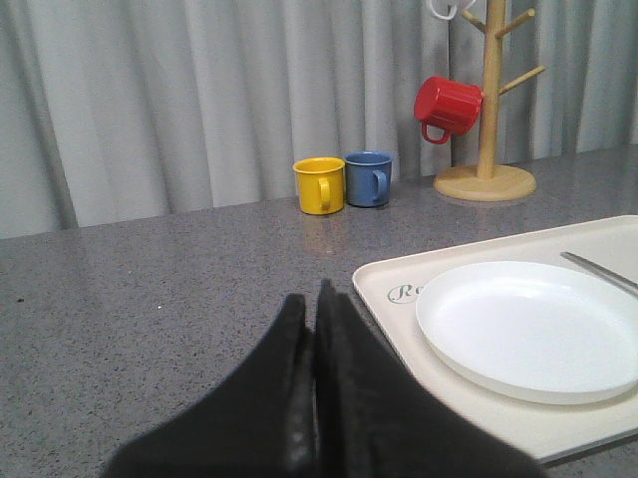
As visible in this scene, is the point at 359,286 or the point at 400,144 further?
the point at 400,144

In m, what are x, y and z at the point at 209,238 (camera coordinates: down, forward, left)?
(0.030, 0.671, 0.151)

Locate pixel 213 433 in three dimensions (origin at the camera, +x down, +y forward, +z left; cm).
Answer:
(2.7, 6.2, 1.3)

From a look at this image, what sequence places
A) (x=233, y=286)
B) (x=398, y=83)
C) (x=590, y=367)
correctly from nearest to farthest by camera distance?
(x=590, y=367), (x=233, y=286), (x=398, y=83)

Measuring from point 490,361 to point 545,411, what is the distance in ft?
0.181

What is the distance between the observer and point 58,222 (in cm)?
74.8

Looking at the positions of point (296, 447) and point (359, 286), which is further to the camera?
point (359, 286)

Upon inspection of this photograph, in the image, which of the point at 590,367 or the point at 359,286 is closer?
the point at 590,367

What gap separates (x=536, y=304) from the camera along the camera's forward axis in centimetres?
45.4

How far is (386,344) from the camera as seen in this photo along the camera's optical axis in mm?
424

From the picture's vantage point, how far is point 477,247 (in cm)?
56.2

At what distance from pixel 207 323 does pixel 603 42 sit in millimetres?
802

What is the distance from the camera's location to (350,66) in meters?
0.777

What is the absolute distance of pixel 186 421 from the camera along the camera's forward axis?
0.065 meters

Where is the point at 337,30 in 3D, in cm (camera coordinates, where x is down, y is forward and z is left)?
(-28.8, 75.8, -2.7)

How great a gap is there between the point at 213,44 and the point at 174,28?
0.058 metres

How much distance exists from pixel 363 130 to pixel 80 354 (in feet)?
1.765

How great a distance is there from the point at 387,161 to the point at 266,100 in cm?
21.5

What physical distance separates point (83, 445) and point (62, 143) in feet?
1.585

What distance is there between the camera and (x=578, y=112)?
0.889m

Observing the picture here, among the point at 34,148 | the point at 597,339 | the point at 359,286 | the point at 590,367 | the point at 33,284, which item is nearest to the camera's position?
the point at 590,367

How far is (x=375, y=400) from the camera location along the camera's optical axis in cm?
7.2

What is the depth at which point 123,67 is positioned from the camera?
68.5cm
